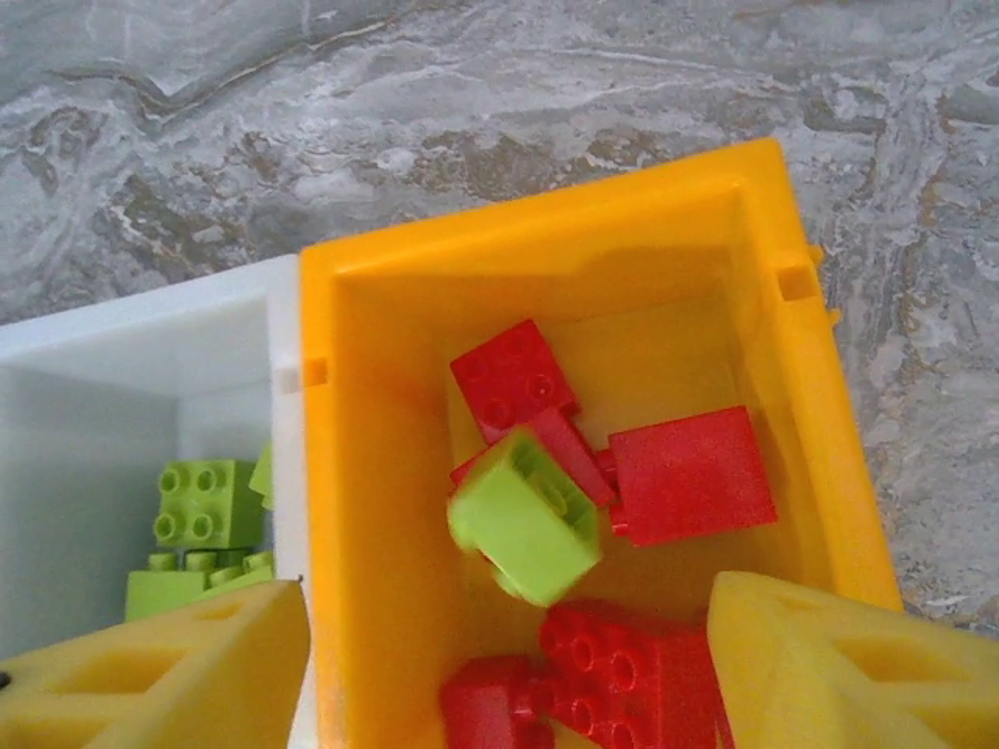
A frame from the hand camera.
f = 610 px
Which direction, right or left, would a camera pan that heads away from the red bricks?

Left.

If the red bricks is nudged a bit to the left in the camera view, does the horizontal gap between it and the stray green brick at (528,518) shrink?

Yes.

